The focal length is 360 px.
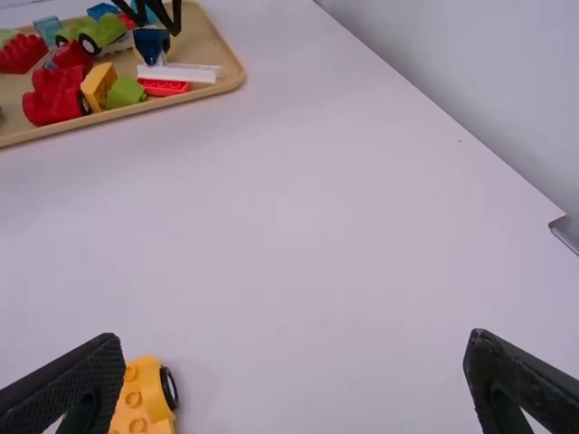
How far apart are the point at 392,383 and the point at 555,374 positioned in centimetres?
19.0

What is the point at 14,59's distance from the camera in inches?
18.01

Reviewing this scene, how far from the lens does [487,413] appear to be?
84 mm

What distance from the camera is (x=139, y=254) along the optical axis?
0.299 m

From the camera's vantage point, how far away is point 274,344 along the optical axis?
0.254 m

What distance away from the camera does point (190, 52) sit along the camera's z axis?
19.46 inches

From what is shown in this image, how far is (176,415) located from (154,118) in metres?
0.317

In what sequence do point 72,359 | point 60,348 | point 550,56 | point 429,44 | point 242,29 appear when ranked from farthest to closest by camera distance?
point 242,29
point 429,44
point 550,56
point 60,348
point 72,359

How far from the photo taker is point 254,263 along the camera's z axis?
0.965ft

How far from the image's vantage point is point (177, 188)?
0.344 meters

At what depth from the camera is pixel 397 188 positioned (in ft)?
1.138

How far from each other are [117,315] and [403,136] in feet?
1.091

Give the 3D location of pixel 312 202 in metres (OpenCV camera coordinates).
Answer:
(0.021, -0.017, 0.334)

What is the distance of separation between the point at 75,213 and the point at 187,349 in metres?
0.175

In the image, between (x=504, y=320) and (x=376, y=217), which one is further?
(x=376, y=217)

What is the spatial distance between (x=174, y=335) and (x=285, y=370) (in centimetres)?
8.5

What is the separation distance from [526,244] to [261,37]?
448 mm

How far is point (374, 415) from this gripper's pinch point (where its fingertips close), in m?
0.169

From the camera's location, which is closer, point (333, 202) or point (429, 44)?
point (333, 202)

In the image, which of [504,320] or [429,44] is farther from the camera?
[429,44]

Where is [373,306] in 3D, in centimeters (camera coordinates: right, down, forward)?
(6.3, 6.5, 27.3)

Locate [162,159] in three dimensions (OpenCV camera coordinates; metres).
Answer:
(-0.134, -0.064, 0.369)

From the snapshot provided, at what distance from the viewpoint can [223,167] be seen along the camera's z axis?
0.362m

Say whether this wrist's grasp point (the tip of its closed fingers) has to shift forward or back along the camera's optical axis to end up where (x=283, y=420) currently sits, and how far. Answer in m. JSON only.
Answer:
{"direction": "forward", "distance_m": 0.130}

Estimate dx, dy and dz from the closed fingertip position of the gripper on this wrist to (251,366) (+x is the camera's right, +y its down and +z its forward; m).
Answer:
(-0.028, 0.066, 0.150)

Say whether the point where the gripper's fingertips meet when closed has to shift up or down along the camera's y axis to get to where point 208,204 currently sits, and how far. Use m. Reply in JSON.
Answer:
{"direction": "up", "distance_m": 0.050}

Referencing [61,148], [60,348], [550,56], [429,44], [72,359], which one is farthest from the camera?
[429,44]
